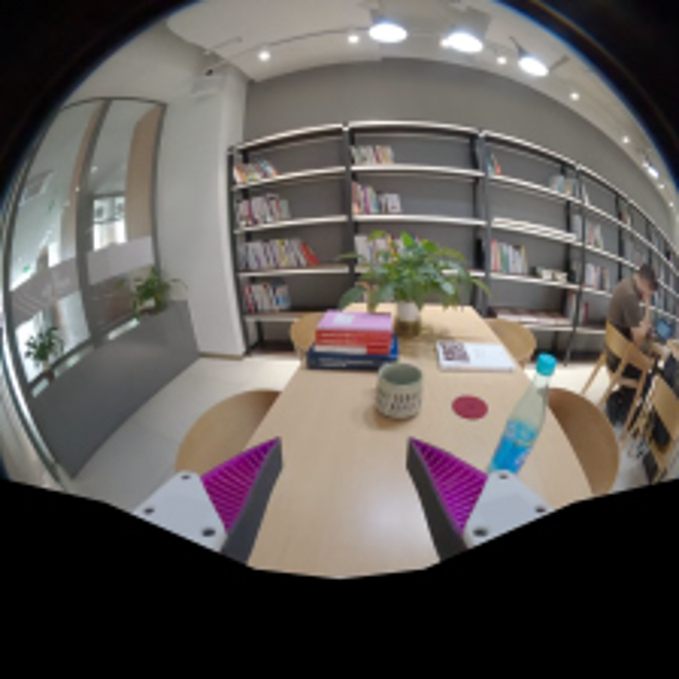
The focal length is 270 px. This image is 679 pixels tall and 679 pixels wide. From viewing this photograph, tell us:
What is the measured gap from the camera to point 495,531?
61 millimetres

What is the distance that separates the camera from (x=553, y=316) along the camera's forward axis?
1906 millimetres

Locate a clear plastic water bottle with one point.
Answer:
(522,419)

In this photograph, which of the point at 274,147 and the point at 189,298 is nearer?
the point at 274,147

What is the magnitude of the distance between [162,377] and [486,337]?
252.6 cm

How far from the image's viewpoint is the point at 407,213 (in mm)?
2055

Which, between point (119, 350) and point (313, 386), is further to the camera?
point (119, 350)

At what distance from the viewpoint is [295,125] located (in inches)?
74.18

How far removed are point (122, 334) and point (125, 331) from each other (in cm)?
4.1

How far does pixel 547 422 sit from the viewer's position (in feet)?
1.451

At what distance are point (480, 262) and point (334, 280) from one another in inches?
53.25

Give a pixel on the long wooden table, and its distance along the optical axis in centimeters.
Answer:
(341, 486), 38.5 centimeters

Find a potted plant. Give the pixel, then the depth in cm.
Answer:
(413, 277), 76.8 cm

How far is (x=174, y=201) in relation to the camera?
198.9 cm

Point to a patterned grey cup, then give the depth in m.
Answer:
(401, 389), 0.497 m

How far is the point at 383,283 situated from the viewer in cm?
84.6

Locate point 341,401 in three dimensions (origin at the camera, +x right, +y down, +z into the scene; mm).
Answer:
(1, 147, 609)

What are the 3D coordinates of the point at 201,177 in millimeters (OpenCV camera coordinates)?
(-1291, -1499, 1858)

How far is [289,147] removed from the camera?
77.96 inches

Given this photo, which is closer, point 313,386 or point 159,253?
point 313,386

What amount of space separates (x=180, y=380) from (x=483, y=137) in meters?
3.417
